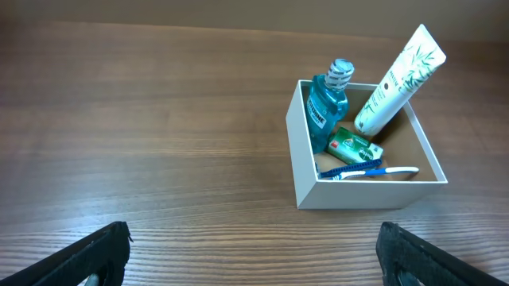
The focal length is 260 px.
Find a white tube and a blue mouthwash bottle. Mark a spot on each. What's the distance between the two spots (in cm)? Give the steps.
White tube: pixel (421, 58), depth ≈ 34.2 cm
Blue mouthwash bottle: pixel (326, 107), depth ≈ 37.3 cm
Gap across the image ≈ 13.5 cm
Depth gap = 37.3 − 34.2 = 3.1 cm
Distance = √(gap across the image² + depth gap²) = √(13.5² + 3.1²) = 13.9 cm
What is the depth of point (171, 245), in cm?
35.8
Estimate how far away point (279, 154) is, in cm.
46.0
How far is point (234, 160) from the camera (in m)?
0.443
